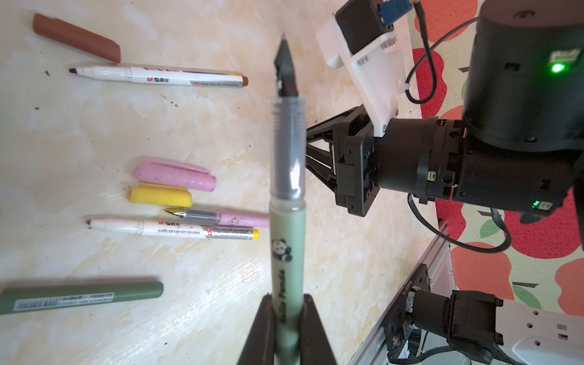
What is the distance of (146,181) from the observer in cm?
16.4

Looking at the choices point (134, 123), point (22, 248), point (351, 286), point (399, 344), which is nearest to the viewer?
point (22, 248)

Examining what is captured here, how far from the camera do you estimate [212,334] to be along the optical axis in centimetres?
20.1

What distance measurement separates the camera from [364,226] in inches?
14.77

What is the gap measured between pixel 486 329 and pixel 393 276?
134 millimetres

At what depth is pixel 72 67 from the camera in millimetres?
144

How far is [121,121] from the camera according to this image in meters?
0.161

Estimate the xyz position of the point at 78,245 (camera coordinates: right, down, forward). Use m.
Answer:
(-0.136, 0.037, 0.144)

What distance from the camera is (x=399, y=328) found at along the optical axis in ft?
1.371

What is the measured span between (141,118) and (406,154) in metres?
0.200

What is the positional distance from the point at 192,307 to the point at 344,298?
0.709ft

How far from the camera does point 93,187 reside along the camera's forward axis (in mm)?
150

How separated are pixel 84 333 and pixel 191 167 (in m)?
0.120

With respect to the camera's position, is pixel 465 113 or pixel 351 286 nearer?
pixel 465 113

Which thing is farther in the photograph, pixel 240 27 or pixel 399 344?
pixel 399 344

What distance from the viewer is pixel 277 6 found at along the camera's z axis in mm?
267

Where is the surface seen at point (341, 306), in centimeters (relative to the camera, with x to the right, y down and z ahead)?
(6.8, 16.0, 32.7)

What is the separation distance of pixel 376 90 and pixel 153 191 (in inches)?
7.15

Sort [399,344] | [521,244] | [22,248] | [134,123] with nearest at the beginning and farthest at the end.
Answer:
[22,248], [134,123], [399,344], [521,244]

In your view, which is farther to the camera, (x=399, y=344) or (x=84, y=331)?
(x=399, y=344)

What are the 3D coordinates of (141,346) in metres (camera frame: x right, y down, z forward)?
(-0.108, 0.110, 0.166)

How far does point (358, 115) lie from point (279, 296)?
162 millimetres

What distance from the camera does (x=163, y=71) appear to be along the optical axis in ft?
0.566
